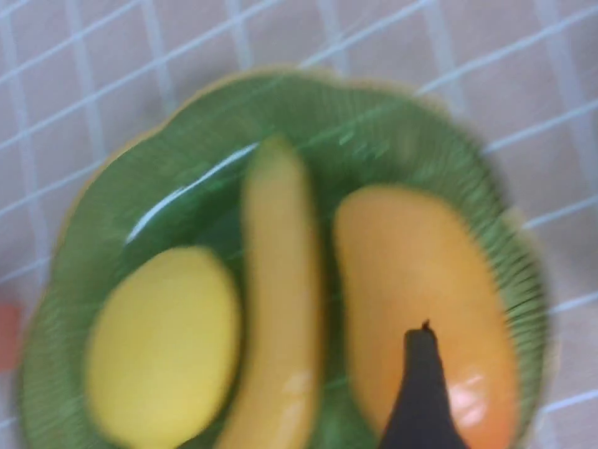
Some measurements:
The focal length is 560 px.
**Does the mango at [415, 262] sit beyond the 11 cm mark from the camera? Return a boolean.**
true

